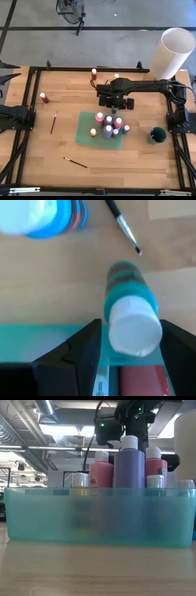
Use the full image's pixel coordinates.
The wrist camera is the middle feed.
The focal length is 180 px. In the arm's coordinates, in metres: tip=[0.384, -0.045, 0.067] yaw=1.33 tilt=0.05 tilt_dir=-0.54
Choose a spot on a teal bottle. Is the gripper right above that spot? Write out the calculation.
Teal bottle: pixel (129, 311)
Where the gripper would land: (132, 326)
Error right in the image ≈ -0.003 m
Error up in the image ≈ 0.020 m
Image right, in the arm's axes = (cos(yaw), sin(yaw)) = (cos(1.33), sin(1.33)) = (0.238, 0.971)
Image up, in the arm's axes = (-sin(yaw), cos(yaw)) = (-0.971, 0.238)
Move = error right * image right + error up * image up = -0.003 * (0.238, 0.971) + 0.020 * (-0.971, 0.238) = (-0.020, 0.002) m
Target = tip + move = (0.384, -0.045) + (-0.020, 0.002) = (0.364, -0.043) m
Distance to move = sqrt((-0.020)^2 + 0.002^2) = 0.02010 m
Lined up (within 0.02 m)? 0.02010 >= 0.02, so no
